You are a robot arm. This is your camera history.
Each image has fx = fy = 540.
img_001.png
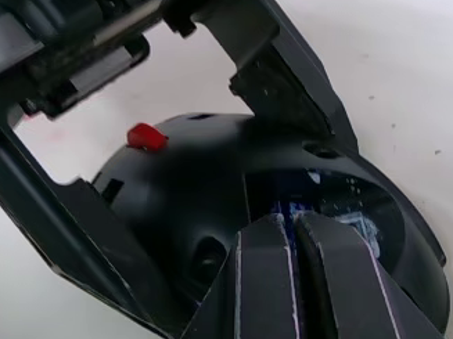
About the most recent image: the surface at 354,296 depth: 7 centimetres
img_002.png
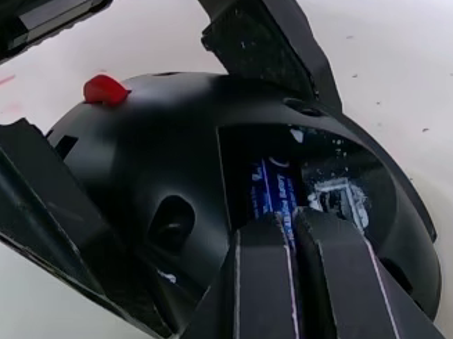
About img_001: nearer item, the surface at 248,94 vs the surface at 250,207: the surface at 250,207
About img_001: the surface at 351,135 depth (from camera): 15 centimetres
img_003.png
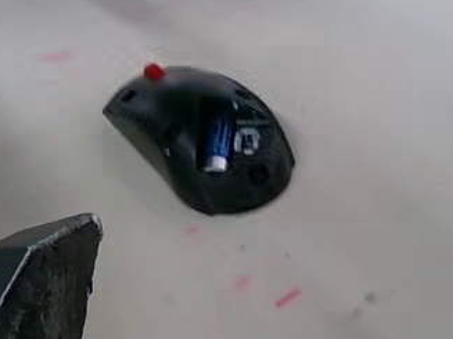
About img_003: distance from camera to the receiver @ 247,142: 24 centimetres
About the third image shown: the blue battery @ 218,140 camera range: 24 centimetres
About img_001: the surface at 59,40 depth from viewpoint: 12 centimetres
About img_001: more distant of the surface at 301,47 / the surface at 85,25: the surface at 301,47
